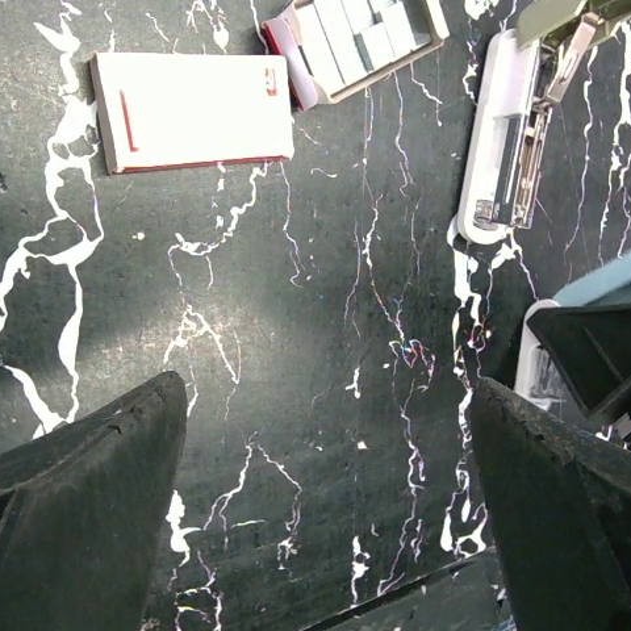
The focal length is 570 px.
The estimated width of the small red-and-white cardboard sleeve is 1.5 in.
The distance between the lens and the cream-beige stapler is 10.9 in.
The object referred to as the small red-and-white cardboard sleeve is roughly 2.7 in long.
As the crow flies, the small red-and-white cardboard sleeve at (x=189, y=111) to the cream-beige stapler at (x=506, y=145) is 6.1 in.
